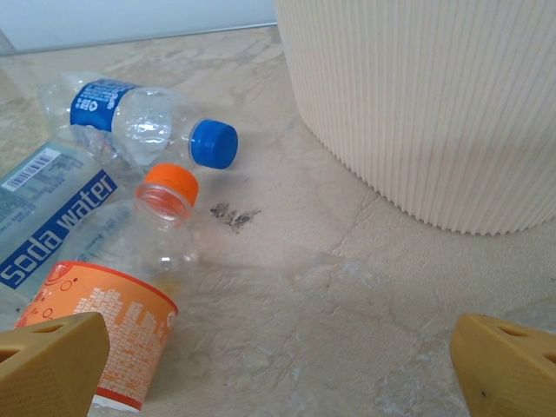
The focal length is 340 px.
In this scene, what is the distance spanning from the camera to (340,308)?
165mm

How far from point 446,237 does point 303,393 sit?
10.5 centimetres

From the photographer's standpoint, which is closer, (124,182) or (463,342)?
(463,342)

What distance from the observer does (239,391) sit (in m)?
0.150

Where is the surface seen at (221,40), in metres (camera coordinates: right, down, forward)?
(-0.061, -0.188, 0.386)

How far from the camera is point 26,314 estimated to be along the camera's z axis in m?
0.125

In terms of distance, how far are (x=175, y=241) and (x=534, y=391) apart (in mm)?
162

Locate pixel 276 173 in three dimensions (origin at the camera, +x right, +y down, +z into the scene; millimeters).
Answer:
(0, -22, 232)

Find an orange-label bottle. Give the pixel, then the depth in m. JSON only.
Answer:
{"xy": [113, 321], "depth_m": 0.125}

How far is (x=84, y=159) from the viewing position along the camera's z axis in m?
0.196

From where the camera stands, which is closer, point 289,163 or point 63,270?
point 63,270

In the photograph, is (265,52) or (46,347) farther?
(265,52)

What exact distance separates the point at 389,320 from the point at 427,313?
1.8cm

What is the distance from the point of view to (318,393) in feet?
0.471

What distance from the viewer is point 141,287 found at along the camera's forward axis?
135 millimetres

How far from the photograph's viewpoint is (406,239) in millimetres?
182

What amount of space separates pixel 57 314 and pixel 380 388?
0.128 m

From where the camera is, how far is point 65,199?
0.186 metres
